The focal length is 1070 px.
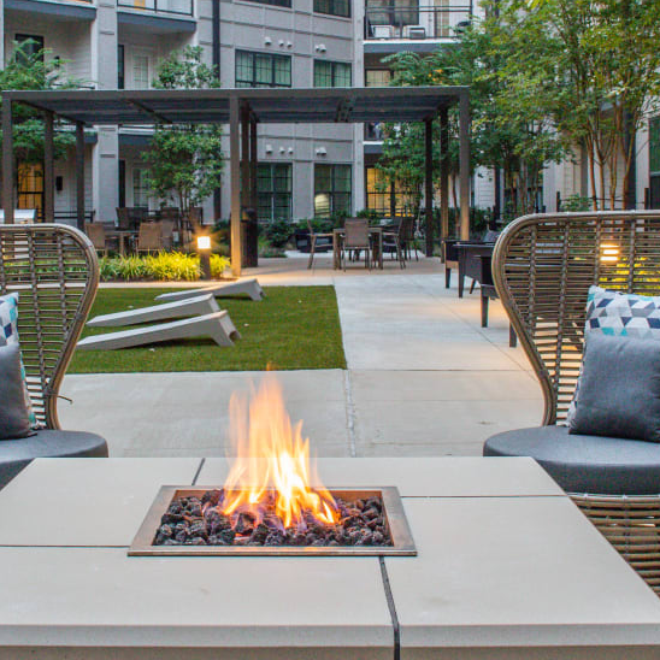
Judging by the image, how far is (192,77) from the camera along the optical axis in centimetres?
2317

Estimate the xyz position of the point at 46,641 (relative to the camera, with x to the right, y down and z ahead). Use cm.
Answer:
(-47, 52, 182)

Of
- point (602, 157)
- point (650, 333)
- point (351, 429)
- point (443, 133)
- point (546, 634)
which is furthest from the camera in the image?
point (443, 133)

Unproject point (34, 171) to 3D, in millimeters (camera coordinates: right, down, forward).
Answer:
(-6484, -3471, 23093)

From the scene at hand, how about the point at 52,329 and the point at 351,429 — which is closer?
the point at 52,329

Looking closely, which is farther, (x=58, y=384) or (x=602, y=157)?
(x=602, y=157)

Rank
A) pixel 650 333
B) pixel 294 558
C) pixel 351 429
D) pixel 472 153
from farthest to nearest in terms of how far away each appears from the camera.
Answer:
1. pixel 472 153
2. pixel 351 429
3. pixel 650 333
4. pixel 294 558

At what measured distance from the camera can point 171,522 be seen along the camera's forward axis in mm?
2444

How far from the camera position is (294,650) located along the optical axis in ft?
5.92

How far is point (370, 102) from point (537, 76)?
18.7 feet

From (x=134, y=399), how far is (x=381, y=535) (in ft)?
14.2

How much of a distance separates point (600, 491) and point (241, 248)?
14328 mm

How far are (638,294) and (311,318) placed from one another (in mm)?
6986

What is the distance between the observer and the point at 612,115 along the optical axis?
13320 mm

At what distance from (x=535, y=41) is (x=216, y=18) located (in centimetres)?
1427

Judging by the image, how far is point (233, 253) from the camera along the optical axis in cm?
1635

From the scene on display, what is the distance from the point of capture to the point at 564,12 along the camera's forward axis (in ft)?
39.0

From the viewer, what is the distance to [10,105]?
16.0 meters

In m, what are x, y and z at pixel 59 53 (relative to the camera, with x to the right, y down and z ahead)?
(-6.15, -6.28, 23.77)

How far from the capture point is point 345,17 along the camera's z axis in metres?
28.6

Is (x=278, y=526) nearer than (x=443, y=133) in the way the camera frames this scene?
Yes

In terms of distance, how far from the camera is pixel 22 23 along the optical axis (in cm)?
2316

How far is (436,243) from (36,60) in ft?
30.1
